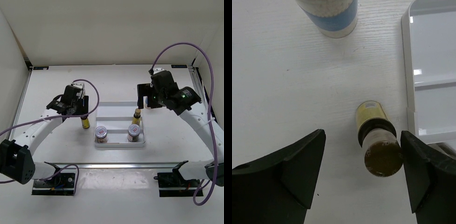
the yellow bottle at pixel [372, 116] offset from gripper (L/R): Right by 0.01 metres
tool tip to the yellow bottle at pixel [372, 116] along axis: 0.03 metres
